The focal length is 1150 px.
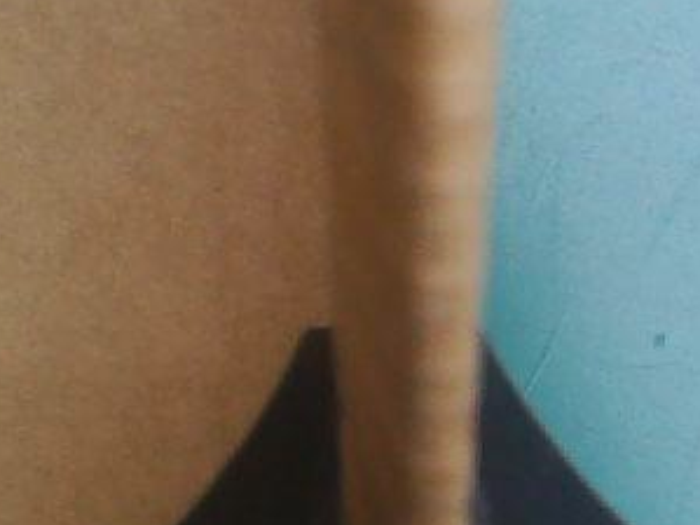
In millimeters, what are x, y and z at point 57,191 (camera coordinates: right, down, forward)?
(-45, -11, 180)

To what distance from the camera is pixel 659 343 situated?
0.384m

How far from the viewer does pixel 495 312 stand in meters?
0.391

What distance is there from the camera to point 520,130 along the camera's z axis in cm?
39.9

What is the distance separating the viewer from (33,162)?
0.588ft

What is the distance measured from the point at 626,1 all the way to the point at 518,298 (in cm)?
11.2

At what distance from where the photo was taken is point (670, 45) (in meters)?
0.394

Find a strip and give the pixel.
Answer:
(413,69)

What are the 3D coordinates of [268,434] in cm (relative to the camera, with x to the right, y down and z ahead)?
(-0.7, 1.4, 9.6)

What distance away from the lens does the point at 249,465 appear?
0.092 metres

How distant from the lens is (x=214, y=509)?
87mm

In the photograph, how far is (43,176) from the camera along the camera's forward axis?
18.0 cm

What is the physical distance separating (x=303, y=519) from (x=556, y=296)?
31.2 cm
